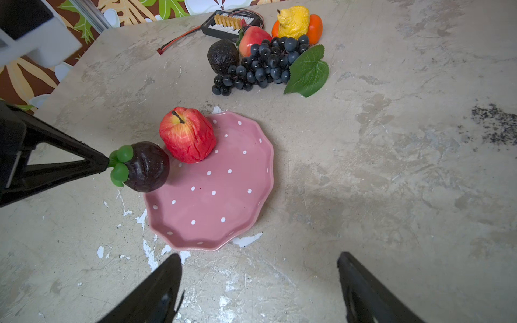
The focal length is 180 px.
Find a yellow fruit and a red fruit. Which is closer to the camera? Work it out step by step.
Yellow fruit: pixel (293, 19), depth: about 29.1 cm
Red fruit: pixel (252, 39), depth: about 32.6 cm
Depths: 29.1 < 32.6
Answer: yellow fruit
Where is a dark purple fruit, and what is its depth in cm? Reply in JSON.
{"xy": [148, 166], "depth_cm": 21.9}
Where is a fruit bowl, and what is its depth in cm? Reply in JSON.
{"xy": [221, 196], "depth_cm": 25.1}
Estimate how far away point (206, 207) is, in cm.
25.0
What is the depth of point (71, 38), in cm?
13.7
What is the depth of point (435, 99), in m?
0.249
